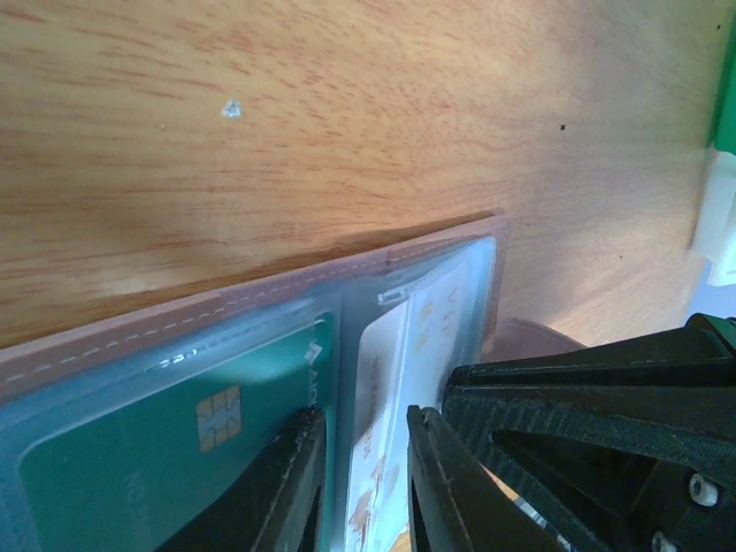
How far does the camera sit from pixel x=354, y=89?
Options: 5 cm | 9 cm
9 cm
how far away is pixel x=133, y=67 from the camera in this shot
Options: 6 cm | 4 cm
6 cm
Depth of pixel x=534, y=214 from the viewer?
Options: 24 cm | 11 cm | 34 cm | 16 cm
16 cm
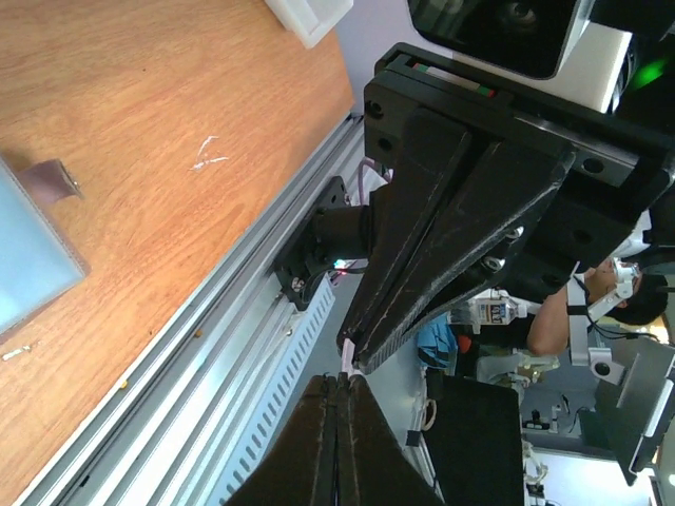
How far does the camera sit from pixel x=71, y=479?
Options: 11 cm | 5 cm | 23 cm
23 cm
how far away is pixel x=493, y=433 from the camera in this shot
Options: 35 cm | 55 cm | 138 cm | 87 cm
138 cm
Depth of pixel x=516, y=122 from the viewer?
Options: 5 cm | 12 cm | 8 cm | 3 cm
12 cm
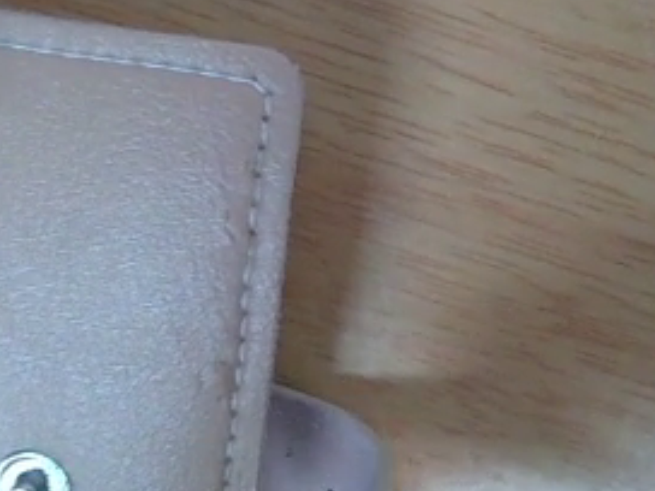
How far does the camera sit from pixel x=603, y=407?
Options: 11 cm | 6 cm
11 cm
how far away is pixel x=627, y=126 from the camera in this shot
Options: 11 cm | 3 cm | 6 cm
11 cm
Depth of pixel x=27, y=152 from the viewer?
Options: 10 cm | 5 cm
10 cm
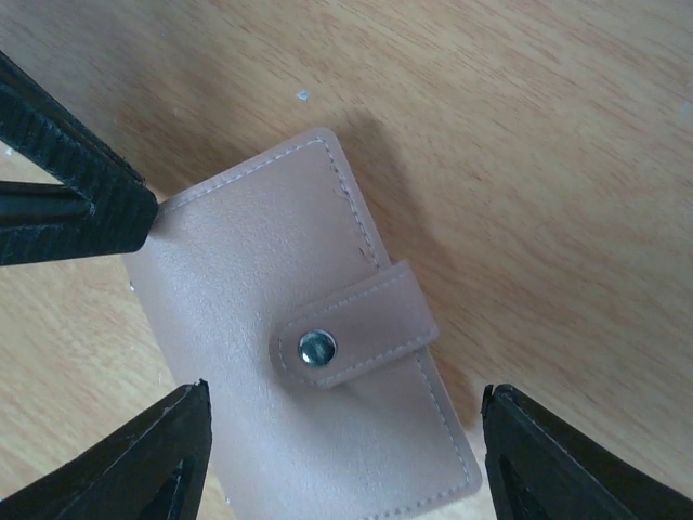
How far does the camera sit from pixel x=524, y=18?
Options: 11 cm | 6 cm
11 cm
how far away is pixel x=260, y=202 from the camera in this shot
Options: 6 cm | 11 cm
11 cm
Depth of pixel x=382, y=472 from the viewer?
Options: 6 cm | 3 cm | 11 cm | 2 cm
11 cm
